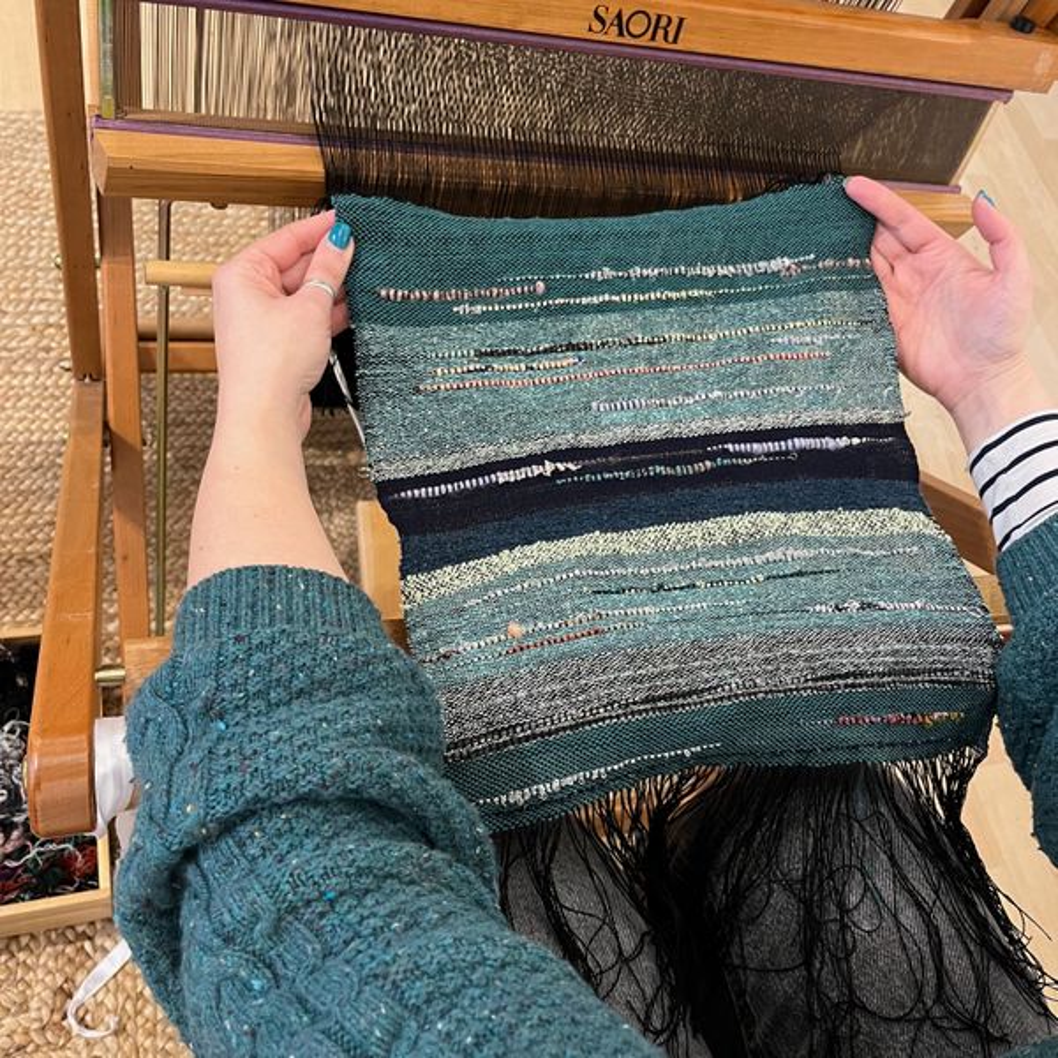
<question>how long the wooden slat located at x=290, y=171 in real life
Measure in centimetres.</question>
<answer>Roughly 64.5 cm.</answer>
